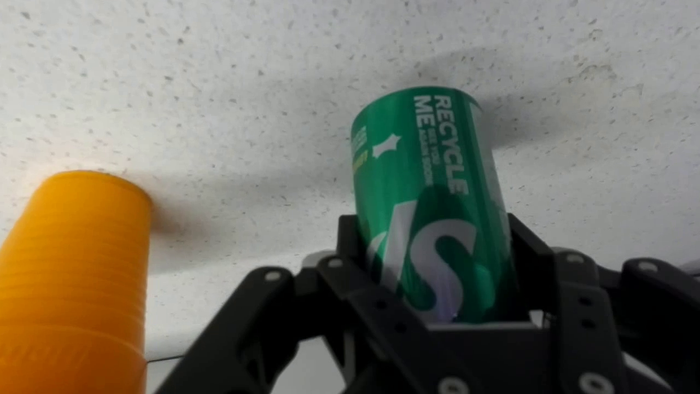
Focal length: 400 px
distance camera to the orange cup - 0.177m
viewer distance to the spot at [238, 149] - 0.211m
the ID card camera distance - ID card not found
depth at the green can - 0.137m
